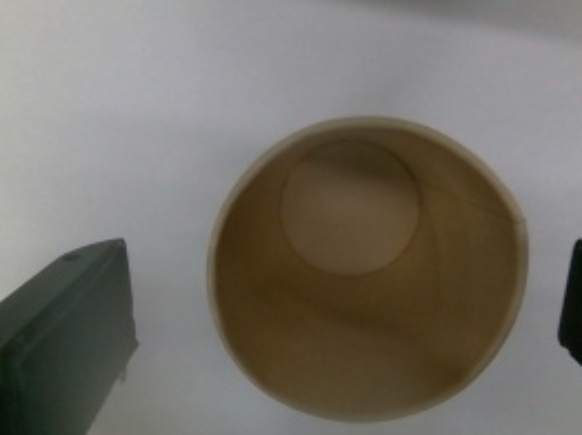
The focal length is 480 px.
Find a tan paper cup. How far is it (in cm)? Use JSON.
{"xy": [367, 269], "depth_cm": 19.0}
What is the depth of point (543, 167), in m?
0.178
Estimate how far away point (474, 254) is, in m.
0.132
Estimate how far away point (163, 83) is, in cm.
17.7
